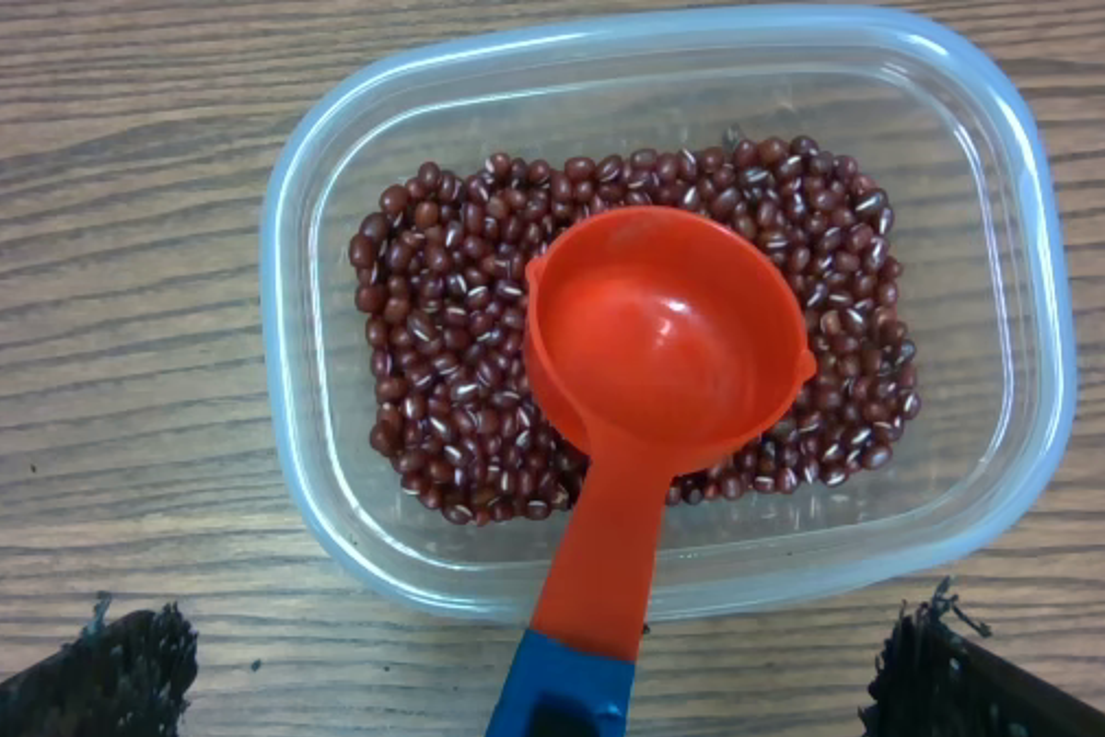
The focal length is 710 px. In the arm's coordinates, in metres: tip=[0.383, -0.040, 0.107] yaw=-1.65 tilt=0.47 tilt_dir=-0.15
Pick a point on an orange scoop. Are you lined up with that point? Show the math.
Orange scoop: pixel (670, 361)
Where the gripper would land: (534, 588)
Error right in the image ≈ 0.034 m
Error up in the image ≈ 0.046 m
Image right, in the arm's axes = (cos(yaw), sin(yaw)) = (cos(-1.65), sin(-1.65)) = (-0.079, -0.997)
Image up, in the arm's axes = (-sin(yaw), cos(yaw)) = (0.997, -0.079)
Move = error right · image right + error up · image up = 0.034 · (-0.079, -0.997) + 0.046 · (0.997, -0.079) = (0.043, -0.038) m
Goal = tip + move = (0.383, -0.040) + (0.043, -0.038) = (0.426, -0.078) m
Length of the move = √(0.043² + (-0.038)²) = 0.057 m
Lined up (within 0.02 m)? 0.057 ≥ 0.02, so no
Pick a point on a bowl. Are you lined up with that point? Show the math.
Bowl: pixel (861, 77)
Where the gripper would land: (534, 588)
Error right in the image ≈ 0.069 m
Error up in the image ≈ 0.105 m
Image right, in the arm's axes = (cos(yaw), sin(yaw)) = (cos(-1.65), sin(-1.65)) = (-0.079, -0.997)
Image up, in the arm's axes = (-sin(yaw), cos(yaw)) = (0.997, -0.079)
Move = error right · image right + error up · image up = 0.069 · (-0.079, -0.997) + 0.105 · (0.997, -0.079) = (0.099, -0.077) m
Goal = tip + move = (0.383, -0.040) + (0.099, -0.077) = (0.482, -0.117) m
Length of the move = √(0.099² + (-0.077)²) = 0.125 m
Lined up (within 0.02 m)? 0.125 ≥ 0.02, so no
